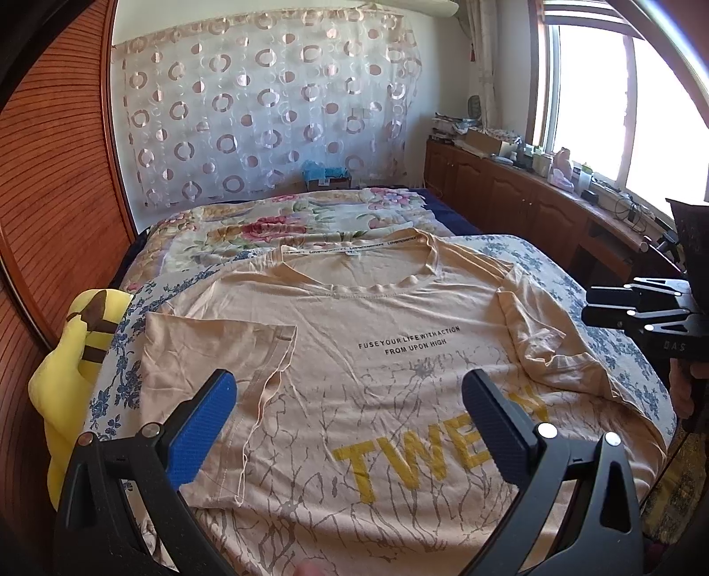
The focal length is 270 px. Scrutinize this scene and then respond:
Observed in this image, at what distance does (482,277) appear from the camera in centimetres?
32.5

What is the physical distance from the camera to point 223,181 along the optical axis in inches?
66.92

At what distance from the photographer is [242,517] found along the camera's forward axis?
121mm

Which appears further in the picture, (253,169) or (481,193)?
(253,169)

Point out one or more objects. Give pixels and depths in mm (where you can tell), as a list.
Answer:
- floral quilt (288, 222): 1083 mm
- cluttered wooden cabinet (510, 186): 1278 mm
- beige T-shirt (377, 355): 235 mm
- yellow plush toy (75, 368)

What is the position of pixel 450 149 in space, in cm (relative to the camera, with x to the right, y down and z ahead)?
(74.9, -107.0, 167.7)

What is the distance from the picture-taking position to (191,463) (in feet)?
0.21

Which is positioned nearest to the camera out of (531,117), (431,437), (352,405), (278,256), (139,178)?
(431,437)

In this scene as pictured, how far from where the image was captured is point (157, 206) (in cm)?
162.7

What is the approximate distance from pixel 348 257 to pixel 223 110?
1784 millimetres

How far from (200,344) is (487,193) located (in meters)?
1.74

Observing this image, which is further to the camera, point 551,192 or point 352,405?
point 551,192

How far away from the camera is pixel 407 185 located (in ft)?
6.79

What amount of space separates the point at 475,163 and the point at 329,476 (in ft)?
6.12

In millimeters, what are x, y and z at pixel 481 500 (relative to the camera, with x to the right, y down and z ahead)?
(87, 132, 126)

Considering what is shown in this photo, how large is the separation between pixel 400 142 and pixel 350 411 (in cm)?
212.1

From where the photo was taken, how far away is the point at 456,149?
162.1 centimetres

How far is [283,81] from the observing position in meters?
1.38
